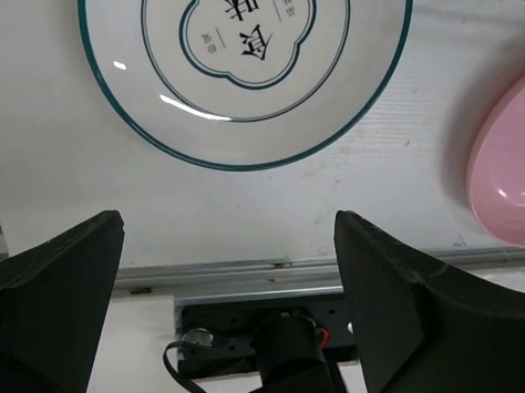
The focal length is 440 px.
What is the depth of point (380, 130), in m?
0.345
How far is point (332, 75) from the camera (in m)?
0.295
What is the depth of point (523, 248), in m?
0.443
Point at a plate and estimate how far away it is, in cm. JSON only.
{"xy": [245, 26], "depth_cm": 27.4}
